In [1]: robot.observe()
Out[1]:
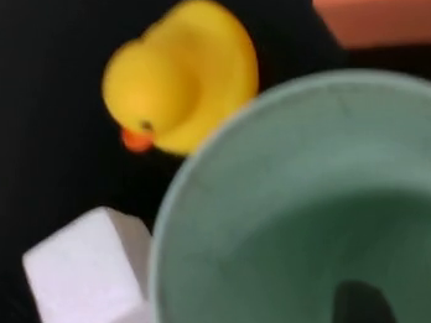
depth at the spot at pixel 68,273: 9.5 in.
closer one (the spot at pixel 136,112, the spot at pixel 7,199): The spot at pixel 136,112.
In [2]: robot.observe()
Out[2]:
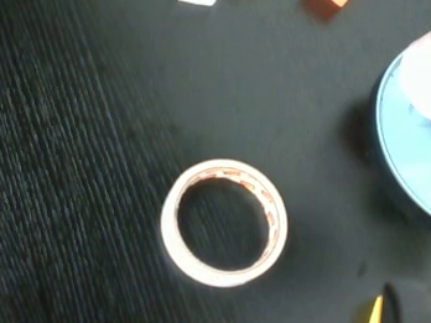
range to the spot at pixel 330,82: 25.1 in.
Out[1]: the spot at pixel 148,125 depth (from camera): 9.4 in.
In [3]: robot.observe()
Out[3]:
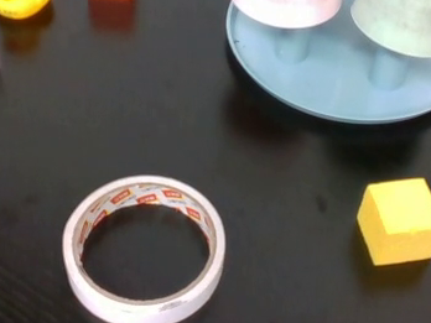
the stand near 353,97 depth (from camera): 20.9 in.
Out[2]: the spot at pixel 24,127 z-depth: 21.5 in.
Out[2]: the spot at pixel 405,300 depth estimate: 4.1 in.
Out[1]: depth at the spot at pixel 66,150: 11.4 in.
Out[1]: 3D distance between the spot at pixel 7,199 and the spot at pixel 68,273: 2.6 in.
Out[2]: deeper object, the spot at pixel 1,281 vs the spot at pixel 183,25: The spot at pixel 183,25.
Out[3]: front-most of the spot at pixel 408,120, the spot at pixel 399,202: The spot at pixel 399,202.
